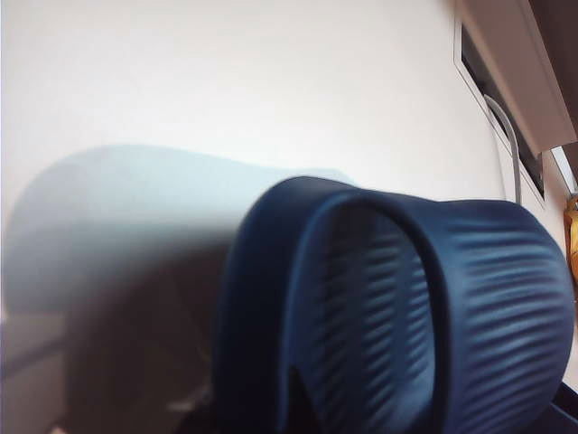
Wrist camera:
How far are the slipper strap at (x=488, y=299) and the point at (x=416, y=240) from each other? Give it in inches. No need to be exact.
1
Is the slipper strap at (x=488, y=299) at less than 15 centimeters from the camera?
yes
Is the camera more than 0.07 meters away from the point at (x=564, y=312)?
yes
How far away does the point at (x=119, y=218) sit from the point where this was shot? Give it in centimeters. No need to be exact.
13
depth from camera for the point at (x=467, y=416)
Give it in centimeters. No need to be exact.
10
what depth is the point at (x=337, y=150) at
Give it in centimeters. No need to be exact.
23
